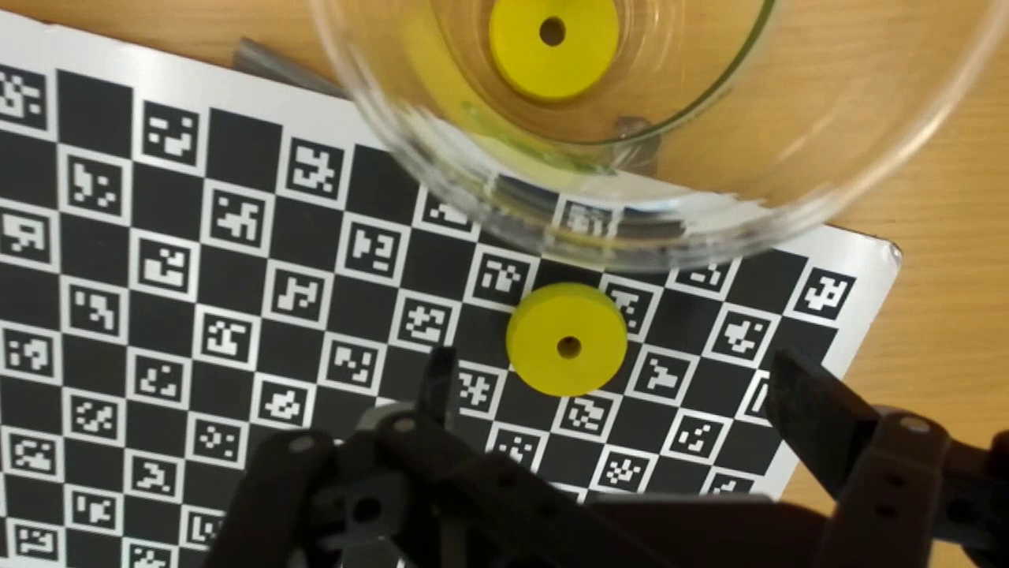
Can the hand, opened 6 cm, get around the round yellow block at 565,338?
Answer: yes
